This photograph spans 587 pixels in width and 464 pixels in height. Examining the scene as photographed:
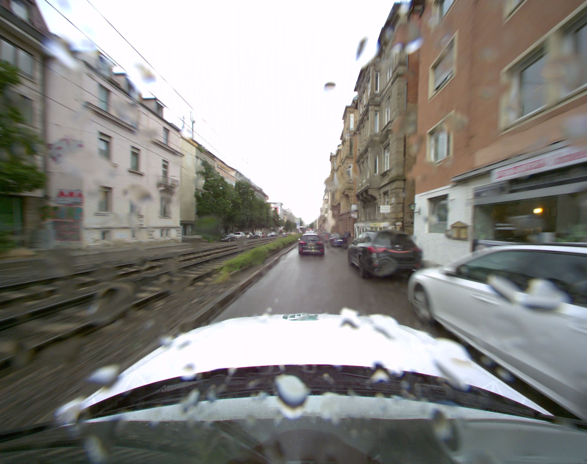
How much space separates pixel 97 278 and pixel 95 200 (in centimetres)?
1483

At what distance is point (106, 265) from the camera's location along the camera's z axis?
913 cm

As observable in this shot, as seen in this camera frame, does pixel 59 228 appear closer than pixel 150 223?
Yes

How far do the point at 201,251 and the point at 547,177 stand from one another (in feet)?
60.5

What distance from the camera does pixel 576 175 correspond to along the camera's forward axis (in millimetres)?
4783

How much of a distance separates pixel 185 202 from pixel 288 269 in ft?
109

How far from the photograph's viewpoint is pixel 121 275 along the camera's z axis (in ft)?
24.4

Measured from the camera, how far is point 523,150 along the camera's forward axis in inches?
227

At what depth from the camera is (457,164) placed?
880 centimetres

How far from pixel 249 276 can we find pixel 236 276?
0.42m

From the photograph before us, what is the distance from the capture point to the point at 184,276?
25.1 feet

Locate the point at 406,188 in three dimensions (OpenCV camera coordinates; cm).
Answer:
(751, -284, 1510)

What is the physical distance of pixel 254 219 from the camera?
199ft

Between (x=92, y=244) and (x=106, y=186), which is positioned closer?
(x=92, y=244)

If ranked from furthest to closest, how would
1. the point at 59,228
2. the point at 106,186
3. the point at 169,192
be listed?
the point at 169,192
the point at 106,186
the point at 59,228

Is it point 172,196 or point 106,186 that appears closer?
point 106,186

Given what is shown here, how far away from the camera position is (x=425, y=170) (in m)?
11.2

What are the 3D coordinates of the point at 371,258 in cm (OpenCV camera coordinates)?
(231, 85, 682)

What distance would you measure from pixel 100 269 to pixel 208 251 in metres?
8.89

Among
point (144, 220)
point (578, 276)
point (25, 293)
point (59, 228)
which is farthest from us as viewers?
point (144, 220)

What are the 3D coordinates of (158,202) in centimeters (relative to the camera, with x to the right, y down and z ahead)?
(-1557, -314, 2461)

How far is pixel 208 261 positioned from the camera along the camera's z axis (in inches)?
449

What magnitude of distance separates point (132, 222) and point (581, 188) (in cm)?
2751
